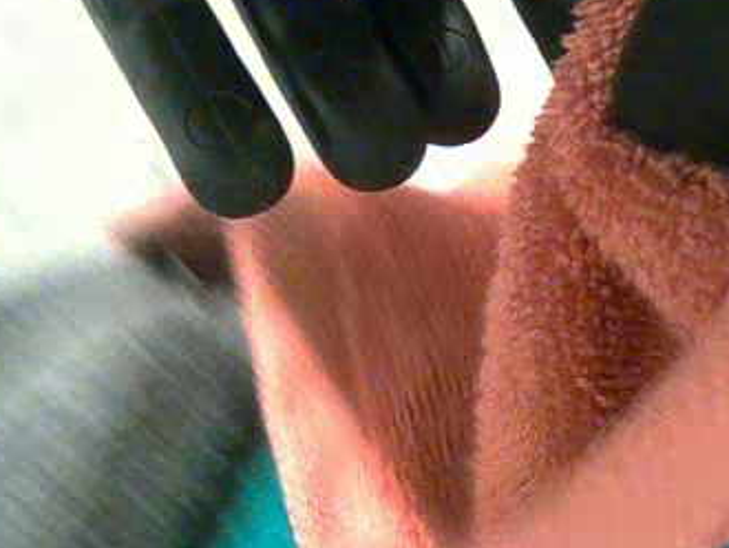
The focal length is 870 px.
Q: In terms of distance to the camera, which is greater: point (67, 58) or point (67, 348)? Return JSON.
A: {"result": "point (67, 58)"}
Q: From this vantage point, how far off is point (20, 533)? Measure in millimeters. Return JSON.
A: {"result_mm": 152}
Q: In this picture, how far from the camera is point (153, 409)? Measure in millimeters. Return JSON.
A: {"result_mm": 175}
